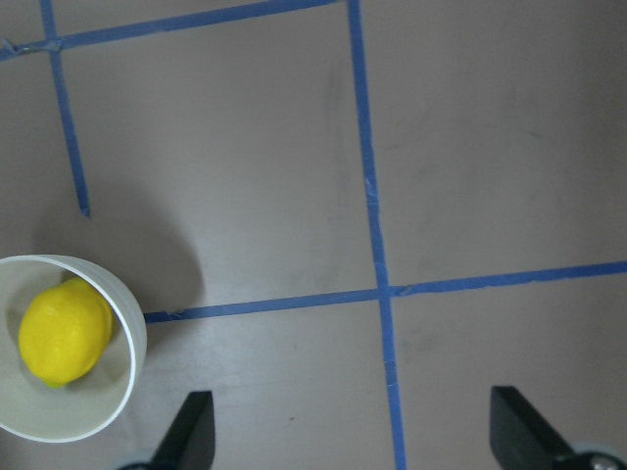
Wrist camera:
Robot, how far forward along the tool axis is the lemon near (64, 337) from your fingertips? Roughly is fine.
19 centimeters along the approach axis.
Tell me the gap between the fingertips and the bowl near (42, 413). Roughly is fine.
About 34 centimeters straight-line.
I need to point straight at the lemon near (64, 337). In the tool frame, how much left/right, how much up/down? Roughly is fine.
The gripper should go 21 centimeters to the left and 4 centimeters down.
